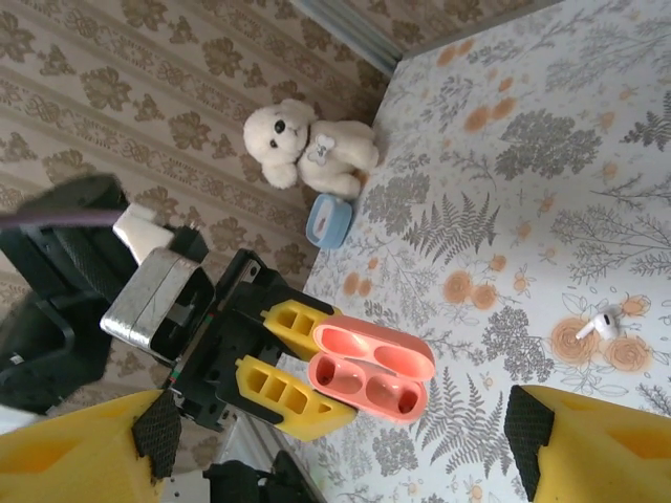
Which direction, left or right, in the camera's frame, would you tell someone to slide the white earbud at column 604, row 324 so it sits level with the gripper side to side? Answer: Left
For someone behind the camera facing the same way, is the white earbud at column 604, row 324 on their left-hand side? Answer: No
